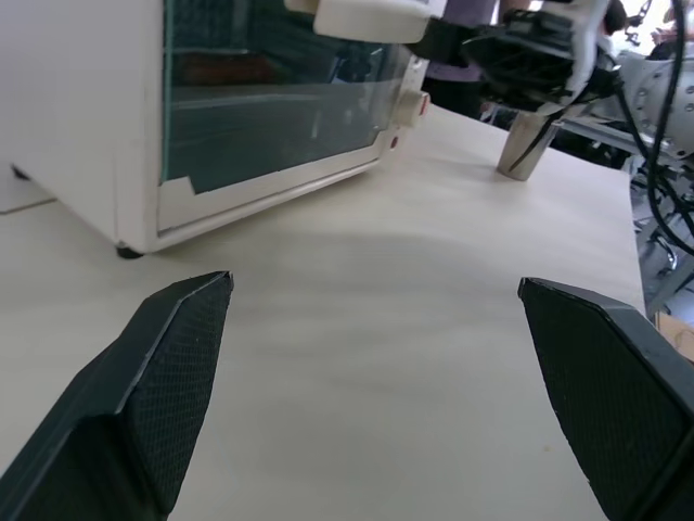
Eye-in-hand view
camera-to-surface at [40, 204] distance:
27.1 cm
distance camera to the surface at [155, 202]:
21.7 cm
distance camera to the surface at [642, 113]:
32.3 cm
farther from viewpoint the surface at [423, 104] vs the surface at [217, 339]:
The surface at [423, 104]
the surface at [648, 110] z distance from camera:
31.8 cm
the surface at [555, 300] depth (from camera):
8.6 cm
